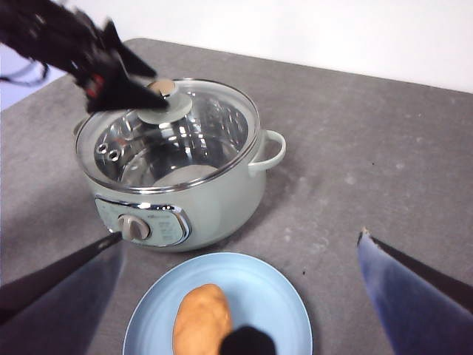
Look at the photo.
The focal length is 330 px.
(1) After mirroring the image top-to-bottom, on which side of the gripper, right or left, would the lid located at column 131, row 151 sit?
Solution: left
(2) Scanning the photo from top to bottom, which of the knob or the lid would you reach first?
Solution: the lid
(3) For the lid to be kept by the crop, which half of the frame should be trimmed off, left or right?
Solution: right
(4) For the knob to stay on its side of the gripper but get farther away, must it move right or left in the camera's view?
Solution: left
(5) In image coordinates where y increases downward, which object has the bigger y value: the knob or the lid?
Solution: the knob
